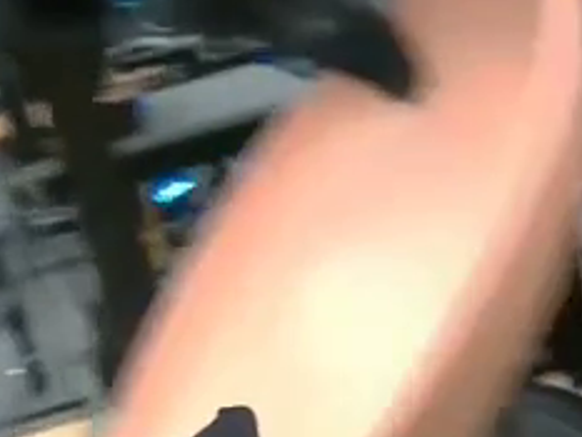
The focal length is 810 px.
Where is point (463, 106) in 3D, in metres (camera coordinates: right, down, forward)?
(0.048, -0.030, 0.225)

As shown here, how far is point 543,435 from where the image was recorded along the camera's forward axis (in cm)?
8.9

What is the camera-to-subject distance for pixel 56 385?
109.13 inches

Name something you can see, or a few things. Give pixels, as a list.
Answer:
- plate (363, 348)

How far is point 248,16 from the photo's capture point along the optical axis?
0.890ft

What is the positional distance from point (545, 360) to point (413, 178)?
558 millimetres

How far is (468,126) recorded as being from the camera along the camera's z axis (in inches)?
8.58

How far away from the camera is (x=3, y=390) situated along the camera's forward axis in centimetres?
278.5

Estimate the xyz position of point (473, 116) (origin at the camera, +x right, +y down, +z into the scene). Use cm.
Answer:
(4.9, -2.7, 21.7)

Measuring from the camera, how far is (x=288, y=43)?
10.51 inches

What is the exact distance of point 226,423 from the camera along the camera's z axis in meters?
0.09

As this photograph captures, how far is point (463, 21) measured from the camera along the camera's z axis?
0.23 meters
